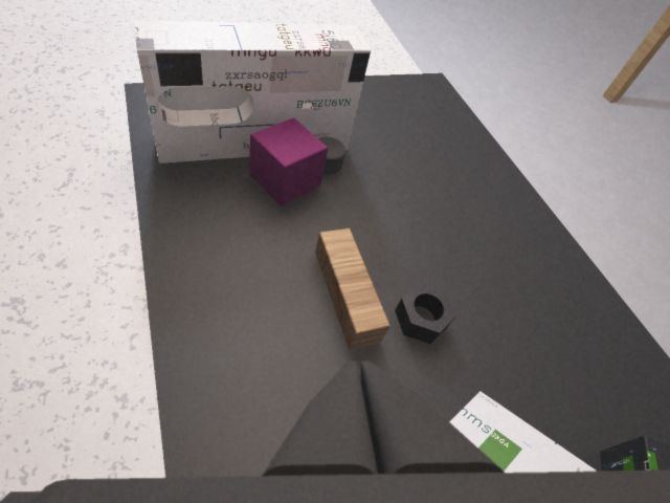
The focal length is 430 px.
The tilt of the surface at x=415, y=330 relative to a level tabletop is 89°.
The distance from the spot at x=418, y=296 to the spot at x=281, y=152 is 16.7 centimeters.
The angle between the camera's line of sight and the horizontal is 52°.
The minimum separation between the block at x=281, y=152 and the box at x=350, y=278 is 5.9 centimeters.
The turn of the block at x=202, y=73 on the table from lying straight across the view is 18°.
